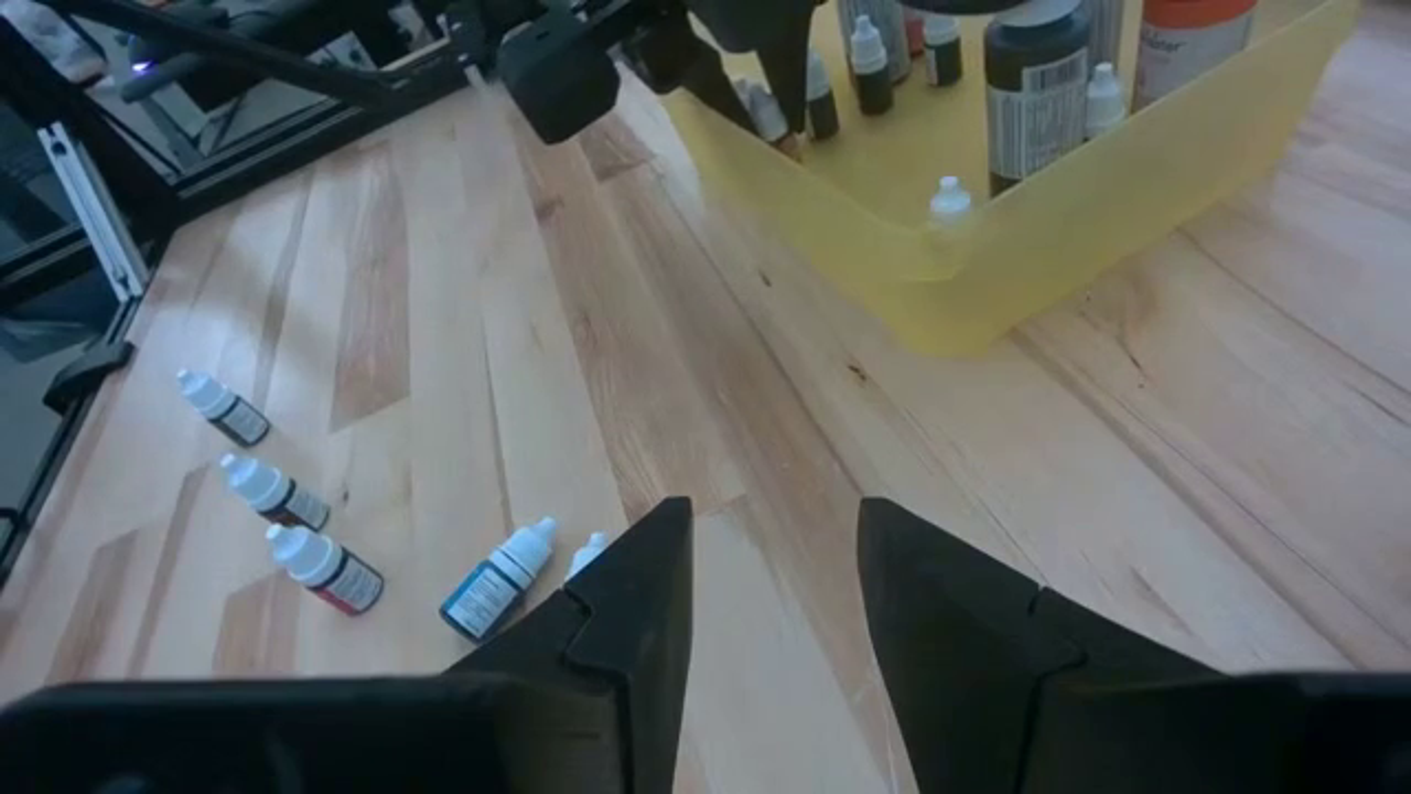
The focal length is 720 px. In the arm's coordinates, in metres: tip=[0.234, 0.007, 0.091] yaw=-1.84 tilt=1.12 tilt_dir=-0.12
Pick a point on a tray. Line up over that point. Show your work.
Tray: pixel (968, 263)
Spot straight below the gripper: (870, 746)
Offset right in the image ≈ 0.055 m
Offset up in the image ≈ 0.126 m
Image right, in the arm's axes = (cos(yaw), sin(yaw)) = (cos(-1.84), sin(-1.84)) = (-0.266, -0.964)
Image up, in the arm's axes = (-sin(yaw), cos(yaw)) = (0.964, -0.266)
Move = offset right * image right + offset up * image up = 0.055 * (-0.266, -0.964) + 0.126 * (0.964, -0.266) = (0.107, -0.087) m
Target = tip + move = (0.234, 0.007) + (0.107, -0.087) = (0.341, -0.080) m
Length of the move = sqrt(0.107^2 + (-0.087)^2) = 0.138 m
Lined up to begin with (within 0.02 m)? 0.138 >= 0.02, so no
